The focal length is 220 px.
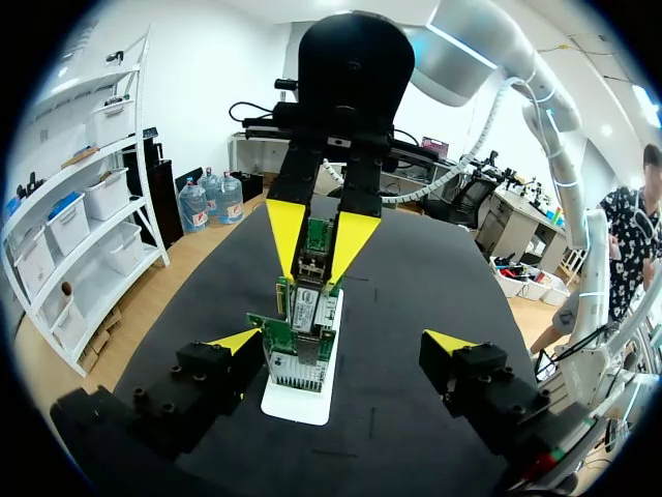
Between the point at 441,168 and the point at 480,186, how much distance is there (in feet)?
3.102

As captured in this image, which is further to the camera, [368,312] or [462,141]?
[462,141]

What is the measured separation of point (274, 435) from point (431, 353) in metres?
0.212

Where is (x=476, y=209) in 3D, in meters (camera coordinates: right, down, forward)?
(1.221, -0.393, 1.670)

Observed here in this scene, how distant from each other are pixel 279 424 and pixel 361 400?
105mm

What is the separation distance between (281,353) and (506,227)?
202.5 cm

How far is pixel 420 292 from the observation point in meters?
0.404

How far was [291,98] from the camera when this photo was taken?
8.644 feet

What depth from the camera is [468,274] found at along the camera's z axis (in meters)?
0.470

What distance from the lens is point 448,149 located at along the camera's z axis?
2.278 meters

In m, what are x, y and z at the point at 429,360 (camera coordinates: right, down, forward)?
(0.045, 0.055, 0.095)

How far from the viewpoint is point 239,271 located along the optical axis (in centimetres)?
37.9

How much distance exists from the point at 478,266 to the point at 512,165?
2.959m

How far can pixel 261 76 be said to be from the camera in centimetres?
214.6

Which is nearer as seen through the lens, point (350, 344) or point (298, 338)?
point (298, 338)

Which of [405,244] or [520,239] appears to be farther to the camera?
[520,239]

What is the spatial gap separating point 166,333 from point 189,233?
181.8 centimetres

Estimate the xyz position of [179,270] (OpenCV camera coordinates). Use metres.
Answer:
(-1.193, 0.130, 1.281)

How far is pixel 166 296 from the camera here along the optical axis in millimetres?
1074

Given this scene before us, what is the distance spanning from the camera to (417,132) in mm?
2486

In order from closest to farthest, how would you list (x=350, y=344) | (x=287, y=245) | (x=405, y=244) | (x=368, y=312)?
(x=287, y=245) < (x=350, y=344) < (x=368, y=312) < (x=405, y=244)

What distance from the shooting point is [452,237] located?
2.011ft

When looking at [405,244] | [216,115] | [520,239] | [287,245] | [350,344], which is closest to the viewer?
[287,245]
